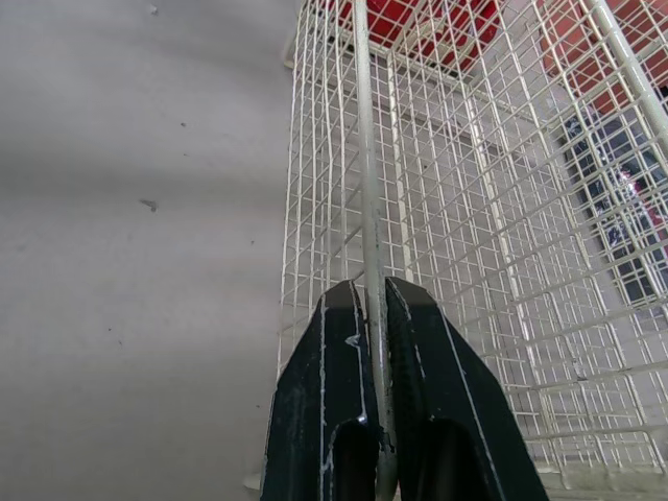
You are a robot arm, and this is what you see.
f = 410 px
farther from viewpoint the vertical corner post @ (367, 158) vs the spot at pixel (113, 55) = The spot at pixel (113, 55).
the spot at pixel (158, 40) z distance from camera = 22.0 centimetres.
lens-to-spot at pixel (409, 454) distance = 6.4 centimetres.
sensor-to-spot at pixel (38, 383) distance = 14.0 centimetres.
est. distance the spot at pixel (113, 55) to the vertical corner post @ (367, 158) = 18.0 centimetres.
the spot at pixel (39, 21) observed depth = 19.3 centimetres.
